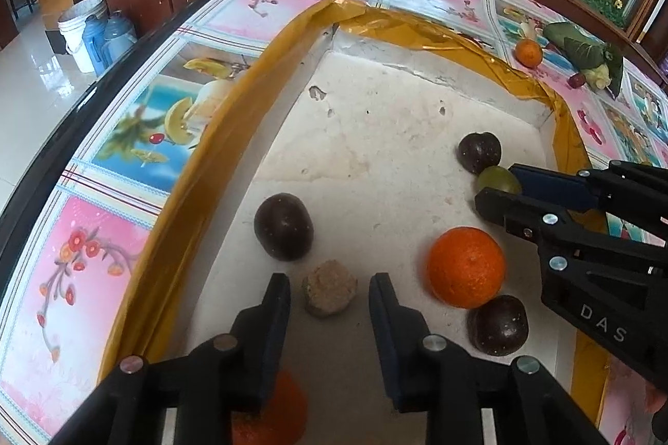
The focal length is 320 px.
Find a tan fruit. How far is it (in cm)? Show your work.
Pixel: (330, 289)
Opposite edges: (310, 272), (345, 309)
Span in the image = √((345 - 310)² + (309 - 272)²) = 51 px
True span ≈ 2.0 cm
Depth = focal length × true span / span in the image = 320 × 2.0 / 51 = 12.5 cm
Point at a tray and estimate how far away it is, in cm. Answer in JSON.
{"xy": [239, 92], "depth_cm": 12.0}
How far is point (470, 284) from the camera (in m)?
0.113
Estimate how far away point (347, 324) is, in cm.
12.5
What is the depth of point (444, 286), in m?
0.118
